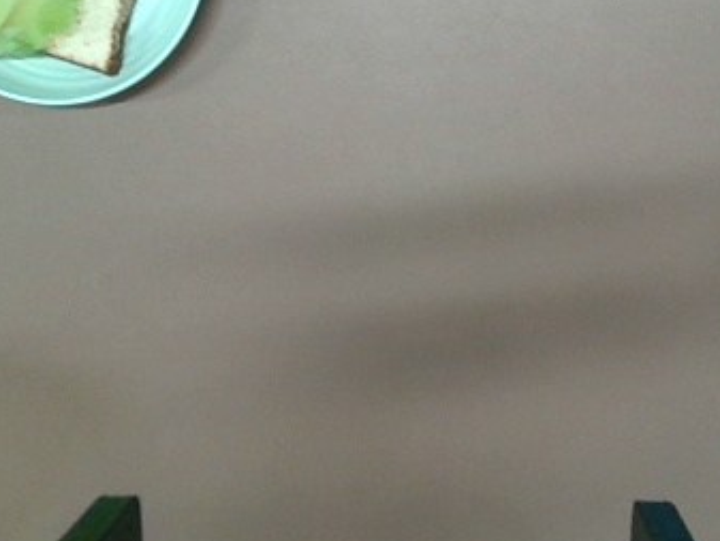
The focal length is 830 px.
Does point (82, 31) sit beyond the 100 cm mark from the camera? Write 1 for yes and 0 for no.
0
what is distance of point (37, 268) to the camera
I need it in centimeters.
approximately 58.1 cm
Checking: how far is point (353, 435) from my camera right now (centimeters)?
approximately 58.1 cm
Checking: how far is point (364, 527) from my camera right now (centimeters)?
approximately 59.8 cm
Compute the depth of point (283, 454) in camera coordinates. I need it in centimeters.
approximately 59.1 cm
